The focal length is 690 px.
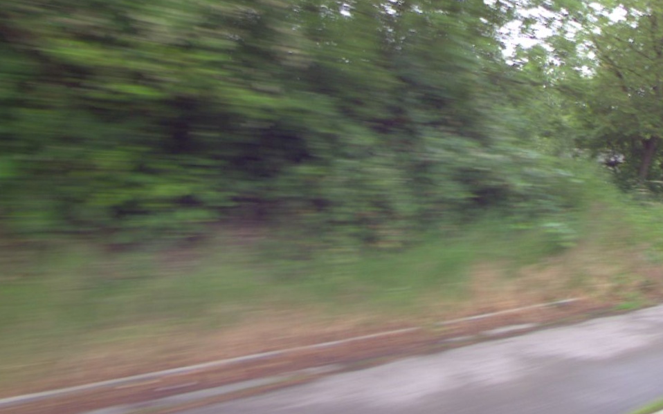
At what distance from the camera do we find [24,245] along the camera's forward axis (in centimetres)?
580

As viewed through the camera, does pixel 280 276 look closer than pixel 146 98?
No

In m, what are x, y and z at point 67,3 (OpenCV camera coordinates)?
(-2.11, -1.58, 5.72)

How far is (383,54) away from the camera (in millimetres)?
9010

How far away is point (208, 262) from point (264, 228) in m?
0.95

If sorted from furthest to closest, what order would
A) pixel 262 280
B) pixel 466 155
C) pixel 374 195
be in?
pixel 466 155, pixel 374 195, pixel 262 280

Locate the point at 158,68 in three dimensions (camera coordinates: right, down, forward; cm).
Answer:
(-141, -110, 578)

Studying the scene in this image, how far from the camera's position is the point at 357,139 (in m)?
7.15

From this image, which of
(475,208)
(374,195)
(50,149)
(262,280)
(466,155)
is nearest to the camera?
(262,280)

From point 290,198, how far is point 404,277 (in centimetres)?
137

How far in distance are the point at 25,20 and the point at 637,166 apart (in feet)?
84.4

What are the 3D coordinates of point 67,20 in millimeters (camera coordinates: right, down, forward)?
(-2111, -1455, 5731)

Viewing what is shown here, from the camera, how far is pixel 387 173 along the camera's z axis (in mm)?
7181

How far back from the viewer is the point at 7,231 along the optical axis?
581 centimetres

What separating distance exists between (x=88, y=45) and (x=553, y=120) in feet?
79.6

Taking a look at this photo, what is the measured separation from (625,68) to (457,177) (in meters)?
20.5

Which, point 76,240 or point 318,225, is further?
point 318,225

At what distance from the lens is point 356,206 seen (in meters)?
7.21

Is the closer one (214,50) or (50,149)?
(214,50)

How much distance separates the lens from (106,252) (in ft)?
19.7

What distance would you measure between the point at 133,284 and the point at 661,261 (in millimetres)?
6427

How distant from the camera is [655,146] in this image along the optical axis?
2697 centimetres

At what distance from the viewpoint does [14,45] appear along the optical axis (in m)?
6.11
